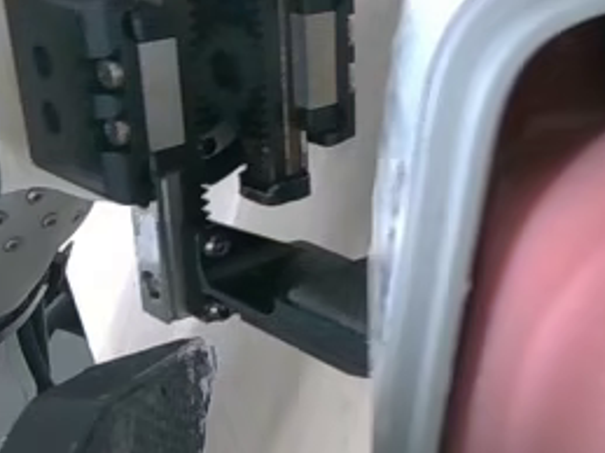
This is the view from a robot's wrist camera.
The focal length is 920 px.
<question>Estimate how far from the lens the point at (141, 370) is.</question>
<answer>8.6 centimeters</answer>
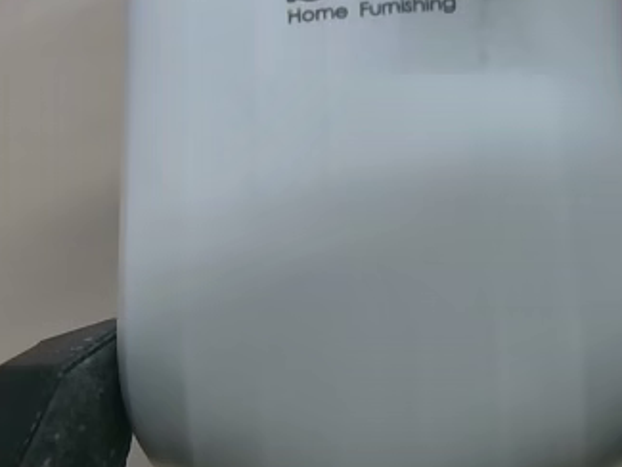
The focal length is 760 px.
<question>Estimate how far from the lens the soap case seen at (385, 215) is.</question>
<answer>8.0 centimeters</answer>
